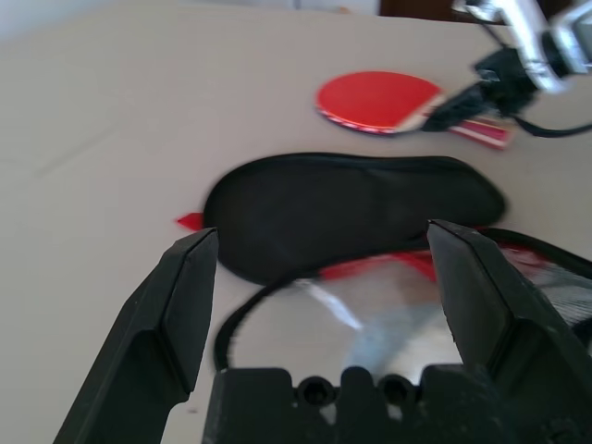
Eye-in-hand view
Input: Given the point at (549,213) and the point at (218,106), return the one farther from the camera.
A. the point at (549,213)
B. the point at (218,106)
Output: B.
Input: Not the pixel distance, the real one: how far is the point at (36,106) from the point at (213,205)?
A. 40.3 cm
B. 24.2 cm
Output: A.
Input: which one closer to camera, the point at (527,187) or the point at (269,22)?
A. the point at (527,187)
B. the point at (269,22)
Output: A.
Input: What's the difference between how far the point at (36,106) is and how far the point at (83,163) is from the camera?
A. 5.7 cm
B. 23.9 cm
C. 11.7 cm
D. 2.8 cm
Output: C.
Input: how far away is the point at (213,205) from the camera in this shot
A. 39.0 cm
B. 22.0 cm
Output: A.
